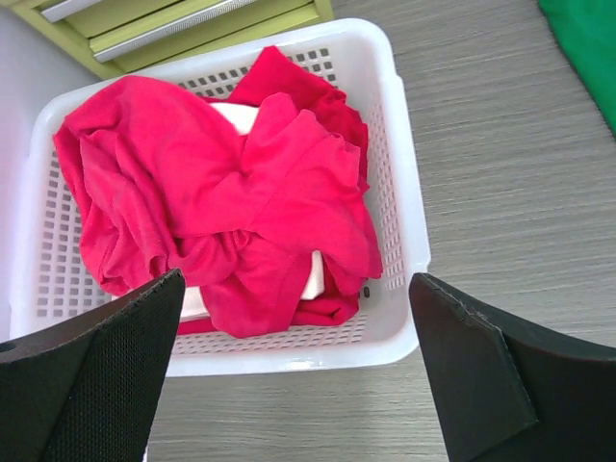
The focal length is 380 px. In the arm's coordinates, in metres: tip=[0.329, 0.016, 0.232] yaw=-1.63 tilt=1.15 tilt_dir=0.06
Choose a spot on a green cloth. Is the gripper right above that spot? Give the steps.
Green cloth: pixel (582, 24)
Going straight down, the gripper lands at: (361, 306)
Error right in the picture ≈ 0.212 m
Error up in the picture ≈ 0.249 m
Picture right, in the arm's axes = (cos(yaw), sin(yaw)) = (cos(-1.63), sin(-1.63)) = (-0.059, -0.998)
Picture up, in the arm's axes = (-sin(yaw), cos(yaw)) = (0.998, -0.059)
Move = error right · picture right + error up · picture up = 0.212 · (-0.059, -0.998) + 0.249 · (0.998, -0.059) = (0.236, -0.226) m
New position = tip + move = (0.329, 0.016) + (0.236, -0.226) = (0.565, -0.210) m
Length of the move = √(0.236² + (-0.226)²) = 0.327 m
Lined up (within 0.02 m)? 0.327 ≥ 0.02, so no
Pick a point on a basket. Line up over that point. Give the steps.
Basket: pixel (347, 52)
Going straight down, the gripper lands at: (361, 306)
Error right in the picture ≈ 0.006 m, ignoring height (the point only appears left of the landing spot because of the viewpoint)
Error up in the picture ≈ 0.202 m
Picture right, in the arm's axes = (cos(yaw), sin(yaw)) = (cos(-1.63), sin(-1.63)) = (-0.059, -0.998)
Picture up, in the arm's axes = (-sin(yaw), cos(yaw)) = (0.998, -0.059)
Move = error right · picture right + error up · picture up = 0.006 · (-0.059, -0.998) + 0.202 · (0.998, -0.059) = (0.201, -0.018) m
New position = tip + move = (0.329, 0.016) + (0.201, -0.018) = (0.530, -0.002) m
Length of the move = √(0.201² + (-0.018)²) = 0.202 m
Lined up to begin with (within 0.02 m)? 0.202 ≥ 0.02, so no
